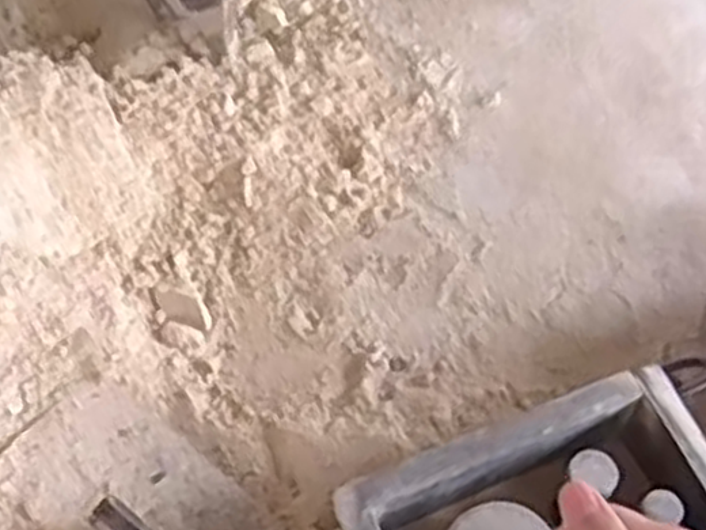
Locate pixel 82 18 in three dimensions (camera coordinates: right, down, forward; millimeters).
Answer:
(-265, -239, 1003)

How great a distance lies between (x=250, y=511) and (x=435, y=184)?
13.49 inches

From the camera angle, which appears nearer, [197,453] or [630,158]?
[197,453]

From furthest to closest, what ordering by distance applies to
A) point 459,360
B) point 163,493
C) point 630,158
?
point 630,158, point 459,360, point 163,493

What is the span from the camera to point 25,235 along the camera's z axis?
2.536 ft

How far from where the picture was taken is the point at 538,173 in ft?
2.92

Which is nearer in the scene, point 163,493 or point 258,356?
point 163,493

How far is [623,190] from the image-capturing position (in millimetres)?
875

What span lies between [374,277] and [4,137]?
12.28 inches

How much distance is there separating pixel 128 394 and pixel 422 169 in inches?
13.05

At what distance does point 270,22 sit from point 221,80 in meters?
0.13

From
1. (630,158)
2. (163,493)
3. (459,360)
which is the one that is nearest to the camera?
(163,493)

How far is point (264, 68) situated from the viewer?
92.3 centimetres

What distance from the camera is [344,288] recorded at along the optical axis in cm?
84.5

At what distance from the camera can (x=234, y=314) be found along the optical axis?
2.743ft

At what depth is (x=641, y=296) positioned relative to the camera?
0.83 metres

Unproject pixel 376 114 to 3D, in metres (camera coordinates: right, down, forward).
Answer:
(0.022, -0.136, 0.930)

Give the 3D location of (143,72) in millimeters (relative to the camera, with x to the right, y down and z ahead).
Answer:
(-183, -166, 890)

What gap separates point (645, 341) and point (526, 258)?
0.398 feet

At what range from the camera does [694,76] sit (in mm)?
933

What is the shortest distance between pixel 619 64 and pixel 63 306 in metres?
0.55

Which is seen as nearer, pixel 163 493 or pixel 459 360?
pixel 163 493

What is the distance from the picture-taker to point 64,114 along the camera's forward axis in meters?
0.79
